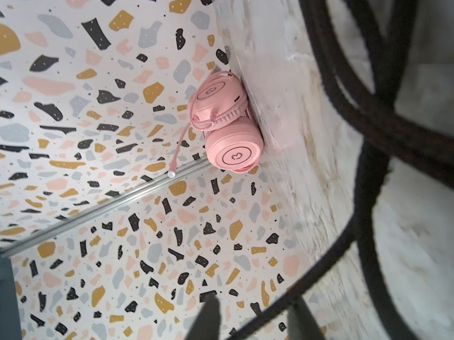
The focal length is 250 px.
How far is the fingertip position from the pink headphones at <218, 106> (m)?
0.316 m.
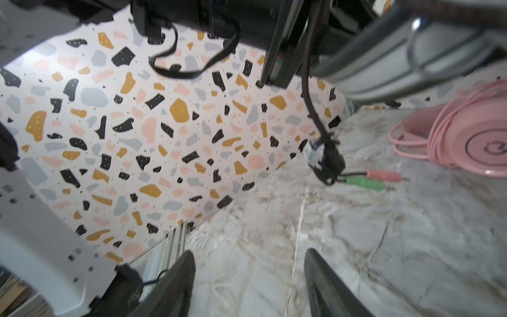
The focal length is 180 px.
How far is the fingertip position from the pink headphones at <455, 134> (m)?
0.346 m.
